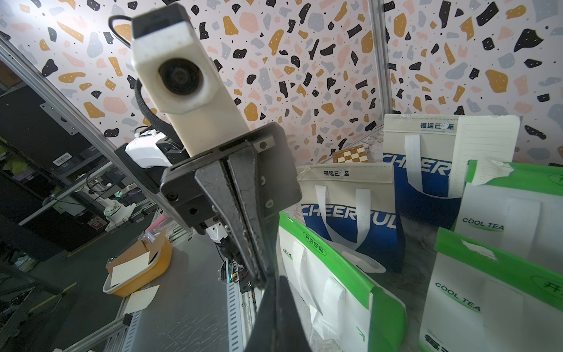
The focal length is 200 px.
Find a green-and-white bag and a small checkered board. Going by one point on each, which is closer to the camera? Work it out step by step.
Green-and-white bag: pixel (358, 316), depth ≈ 23.9 cm
Small checkered board: pixel (354, 154), depth ≈ 74.4 cm
Compare the depths: 23.9 < 74.4
Closer: green-and-white bag
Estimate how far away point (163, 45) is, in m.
0.088
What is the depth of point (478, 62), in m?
0.501
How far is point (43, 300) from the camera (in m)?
2.556
